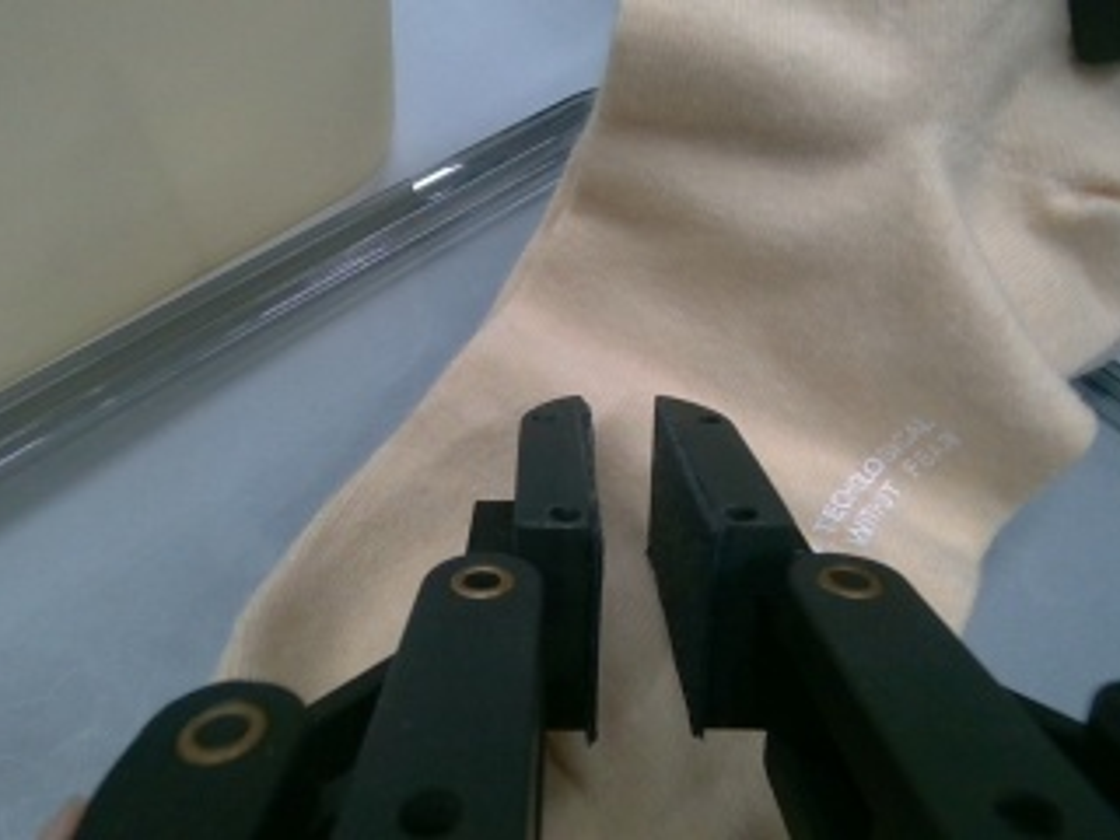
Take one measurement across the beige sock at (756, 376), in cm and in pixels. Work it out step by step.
Actual size: about 8.5 cm
Edge pixels: (536, 239), (999, 528)
Size in the image = sqrt((999 - 536)^2 + (528 - 239)^2) = 546 px
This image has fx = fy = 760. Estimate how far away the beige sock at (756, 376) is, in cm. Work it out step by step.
Depth = focal length * actual size / size in the image = 760 * 8.5 / 546 = 11.8 cm
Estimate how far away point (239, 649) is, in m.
0.09
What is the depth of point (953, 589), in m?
0.10
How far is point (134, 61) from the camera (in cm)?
10.3
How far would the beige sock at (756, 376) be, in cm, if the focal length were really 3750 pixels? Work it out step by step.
Depth = focal length * actual size / size in the image = 3750 * 8.5 / 546 = 58.4 cm
